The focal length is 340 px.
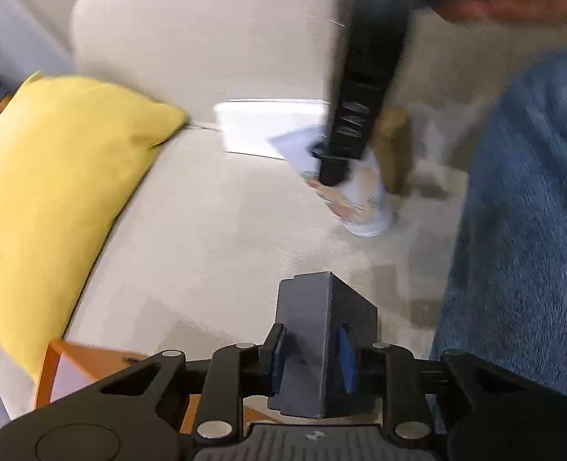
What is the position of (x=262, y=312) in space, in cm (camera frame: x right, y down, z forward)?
(-1.5, 5.7, 23.2)

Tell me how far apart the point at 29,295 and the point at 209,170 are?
26.7 centimetres

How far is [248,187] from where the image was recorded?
0.991 ft

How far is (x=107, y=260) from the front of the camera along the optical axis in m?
0.343

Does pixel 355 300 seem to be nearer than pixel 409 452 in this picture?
No

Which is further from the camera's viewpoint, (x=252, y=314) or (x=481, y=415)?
(x=252, y=314)

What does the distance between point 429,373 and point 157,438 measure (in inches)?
2.90

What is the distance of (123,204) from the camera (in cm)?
38.0

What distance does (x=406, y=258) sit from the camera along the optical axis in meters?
0.219

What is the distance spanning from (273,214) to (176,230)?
101 mm

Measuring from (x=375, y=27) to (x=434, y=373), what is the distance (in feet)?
0.334

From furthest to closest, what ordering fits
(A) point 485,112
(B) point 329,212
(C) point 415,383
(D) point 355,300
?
1. (B) point 329,212
2. (A) point 485,112
3. (D) point 355,300
4. (C) point 415,383

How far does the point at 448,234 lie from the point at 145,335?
260mm

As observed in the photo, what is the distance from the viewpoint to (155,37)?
34.3 centimetres

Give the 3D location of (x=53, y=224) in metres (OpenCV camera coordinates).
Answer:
(-0.273, -0.012, 0.330)

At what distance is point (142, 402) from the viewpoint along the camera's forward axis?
65mm

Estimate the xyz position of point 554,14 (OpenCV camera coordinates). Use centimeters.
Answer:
(11.1, -9.8, 8.5)

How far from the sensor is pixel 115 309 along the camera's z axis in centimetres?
30.2

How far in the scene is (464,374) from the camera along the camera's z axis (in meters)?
0.074

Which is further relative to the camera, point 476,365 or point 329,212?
point 329,212

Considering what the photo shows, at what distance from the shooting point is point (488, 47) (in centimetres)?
16.8

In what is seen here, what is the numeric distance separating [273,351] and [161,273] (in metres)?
0.213

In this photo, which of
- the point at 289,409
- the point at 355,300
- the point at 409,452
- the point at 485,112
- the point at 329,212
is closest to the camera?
the point at 409,452
